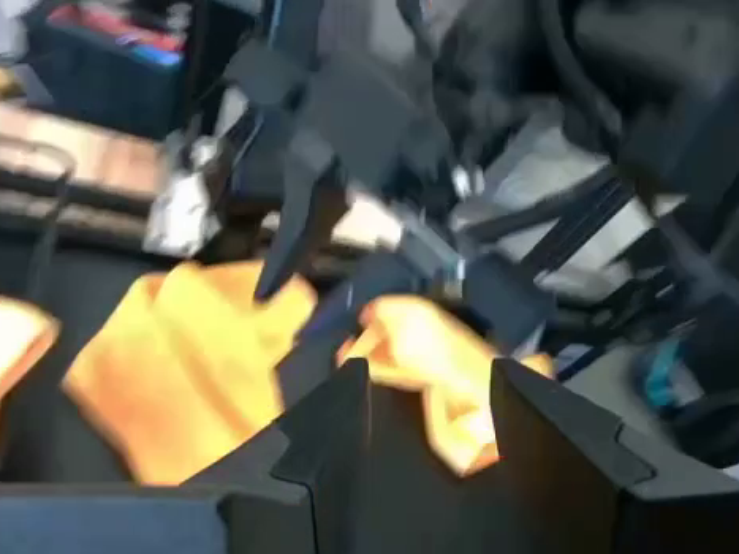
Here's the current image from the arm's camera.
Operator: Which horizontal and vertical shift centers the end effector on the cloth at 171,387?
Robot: left: 7.6 in, down: 6.7 in
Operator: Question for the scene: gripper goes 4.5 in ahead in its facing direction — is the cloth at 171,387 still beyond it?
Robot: yes
